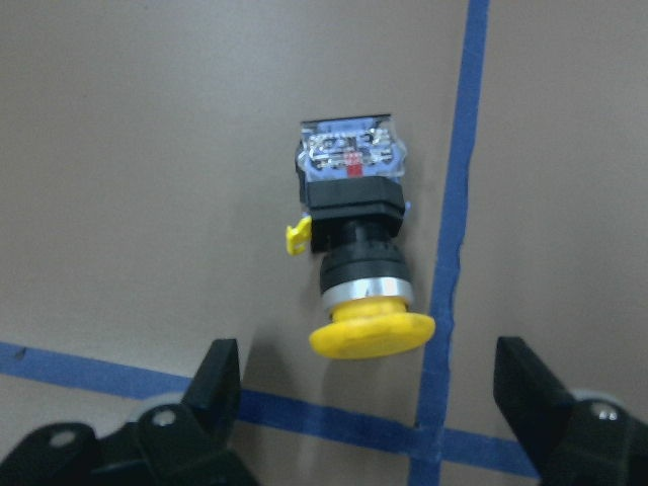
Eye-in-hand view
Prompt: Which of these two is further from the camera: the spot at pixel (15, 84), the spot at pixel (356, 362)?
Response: the spot at pixel (15, 84)

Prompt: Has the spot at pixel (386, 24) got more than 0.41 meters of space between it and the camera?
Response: no

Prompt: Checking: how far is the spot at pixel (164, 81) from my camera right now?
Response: 0.210 meters.

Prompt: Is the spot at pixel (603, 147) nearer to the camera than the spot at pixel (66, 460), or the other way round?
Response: The spot at pixel (66, 460) sits closer.

